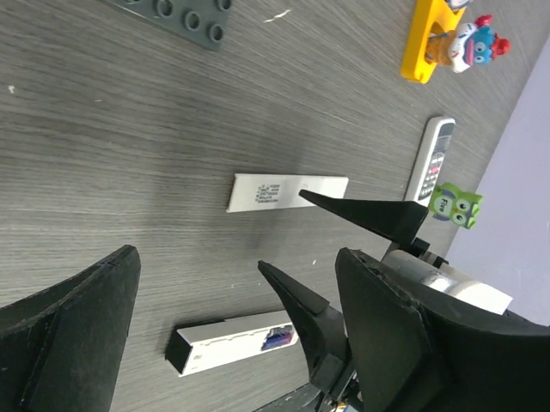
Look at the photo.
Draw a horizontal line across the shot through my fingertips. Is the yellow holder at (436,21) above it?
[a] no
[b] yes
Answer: [b] yes
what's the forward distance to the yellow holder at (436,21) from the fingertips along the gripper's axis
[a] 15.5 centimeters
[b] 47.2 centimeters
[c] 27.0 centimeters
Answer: [c] 27.0 centimeters
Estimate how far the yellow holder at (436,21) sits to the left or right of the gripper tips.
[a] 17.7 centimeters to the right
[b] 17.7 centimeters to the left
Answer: [a] 17.7 centimeters to the right
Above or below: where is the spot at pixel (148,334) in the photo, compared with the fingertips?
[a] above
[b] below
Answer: [b] below
